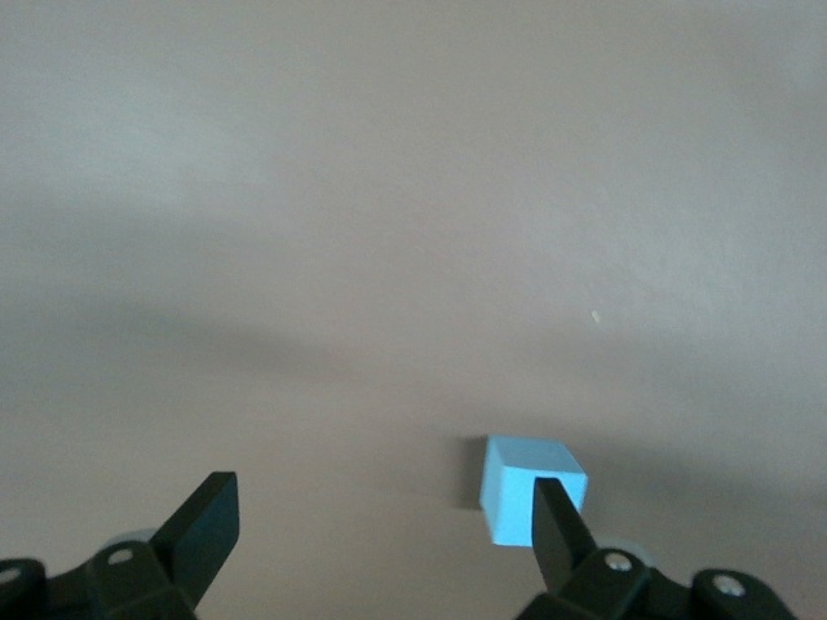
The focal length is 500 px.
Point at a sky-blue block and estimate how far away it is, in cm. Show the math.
Location: (518, 461)
Edges: (528, 545), (538, 439)
Apparent span = sqrt((538 - 528)^2 + (545 - 439)^2) = 106 px
Real span: about 7.9 cm
Depth = focal length * real span / apparent span = 500 * 7.9 / 106 = 37.3 cm
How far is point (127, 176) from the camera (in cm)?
37.5
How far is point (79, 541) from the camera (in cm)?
41.2
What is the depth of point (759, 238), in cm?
38.1
